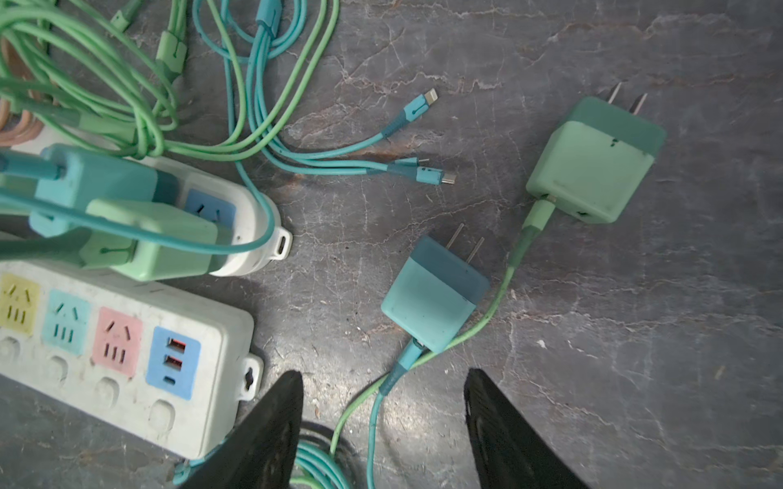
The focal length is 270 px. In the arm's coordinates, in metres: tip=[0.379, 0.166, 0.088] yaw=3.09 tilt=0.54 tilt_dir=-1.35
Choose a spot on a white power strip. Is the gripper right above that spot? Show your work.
White power strip: pixel (131, 350)
Spot straight below the gripper: (407, 331)
Offset right in the image ≈ -0.170 m
Offset up in the image ≈ -0.013 m
Image right, in the arm's axes = (cos(yaw), sin(yaw)) = (cos(3.09), sin(3.09)) = (-0.999, 0.052)
Image up, in the arm's axes = (-sin(yaw), cos(yaw)) = (-0.052, -0.999)
Move = offset right × image right + offset up × image up = -0.170 × (-0.999, 0.052) + (-0.013) × (-0.052, -0.999) = (0.171, 0.004) m
New position = tip + move = (0.379, 0.166) + (0.171, 0.004) = (0.550, 0.170) m
Distance to move = √(0.171² + 0.004²) = 0.171 m
Lined up (within 0.02 m)? 0.171 ≥ 0.02, so no
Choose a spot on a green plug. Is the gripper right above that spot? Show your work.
Green plug: pixel (604, 145)
Spot straight below the gripper: (407, 331)
Offset right in the image ≈ 0.097 m
Offset up in the image ≈ 0.094 m
Image right, in the arm's axes = (cos(yaw), sin(yaw)) = (cos(3.09), sin(3.09)) = (-0.999, 0.052)
Image up, in the arm's axes = (-sin(yaw), cos(yaw)) = (-0.052, -0.999)
Move = offset right × image right + offset up × image up = 0.097 × (-0.999, 0.052) + 0.094 × (-0.052, -0.999) = (-0.102, -0.089) m
New position = tip + move = (0.379, 0.166) + (-0.102, -0.089) = (0.277, 0.077) m
Distance to move = √((-0.102)² + (-0.089)²) = 0.135 m
Lined up (within 0.02 m)? 0.135 ≥ 0.02, so no
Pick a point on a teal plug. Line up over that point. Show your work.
Teal plug: pixel (439, 289)
Spot straight below the gripper: (407, 331)
Offset right in the image ≈ 0.020 m
Offset up in the image ≈ 0.028 m
Image right, in the arm's axes = (cos(yaw), sin(yaw)) = (cos(3.09), sin(3.09)) = (-0.999, 0.052)
Image up, in the arm's axes = (-sin(yaw), cos(yaw)) = (-0.052, -0.999)
Move = offset right × image right + offset up × image up = 0.020 × (-0.999, 0.052) + 0.028 × (-0.052, -0.999) = (-0.021, -0.027) m
New position = tip + move = (0.379, 0.166) + (-0.021, -0.027) = (0.358, 0.139) m
Distance to move = √((-0.021)² + (-0.027)²) = 0.034 m
Lined up already (within 0.02 m)? 0.034 ≥ 0.02, so no
